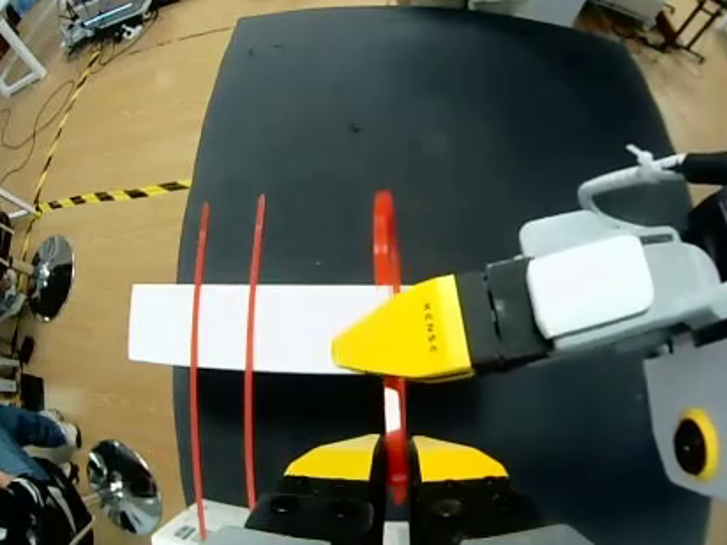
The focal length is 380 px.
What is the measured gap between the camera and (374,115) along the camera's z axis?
0.423 metres

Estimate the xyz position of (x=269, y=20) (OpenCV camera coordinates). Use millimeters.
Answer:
(-159, -395, 479)

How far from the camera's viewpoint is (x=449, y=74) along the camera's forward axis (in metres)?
0.439

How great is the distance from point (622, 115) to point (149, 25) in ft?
7.787

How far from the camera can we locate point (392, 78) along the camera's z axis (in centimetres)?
43.8

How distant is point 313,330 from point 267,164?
0.782 feet

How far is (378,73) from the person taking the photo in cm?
44.1

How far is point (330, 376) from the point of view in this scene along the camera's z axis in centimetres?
35.3

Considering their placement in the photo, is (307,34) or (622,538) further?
(307,34)

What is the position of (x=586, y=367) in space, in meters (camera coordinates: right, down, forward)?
(0.239, 0.104, 0.344)

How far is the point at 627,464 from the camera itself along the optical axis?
31.1 centimetres

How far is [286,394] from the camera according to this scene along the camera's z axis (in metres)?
0.350

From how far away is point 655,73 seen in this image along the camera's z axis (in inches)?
55.91

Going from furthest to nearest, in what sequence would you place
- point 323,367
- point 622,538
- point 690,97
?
point 690,97 → point 622,538 → point 323,367

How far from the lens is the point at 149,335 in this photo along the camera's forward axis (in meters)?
0.256

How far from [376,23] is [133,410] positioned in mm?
1347

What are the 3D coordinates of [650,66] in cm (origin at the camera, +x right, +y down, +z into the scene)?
(161.0, -122.1, 143.2)

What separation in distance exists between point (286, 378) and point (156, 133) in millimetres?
1475

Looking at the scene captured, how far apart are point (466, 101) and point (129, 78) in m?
1.878

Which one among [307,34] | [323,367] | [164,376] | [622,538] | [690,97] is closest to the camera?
[323,367]

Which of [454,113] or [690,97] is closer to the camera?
[454,113]

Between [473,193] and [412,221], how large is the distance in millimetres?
79

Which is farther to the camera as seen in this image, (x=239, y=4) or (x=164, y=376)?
(x=239, y=4)
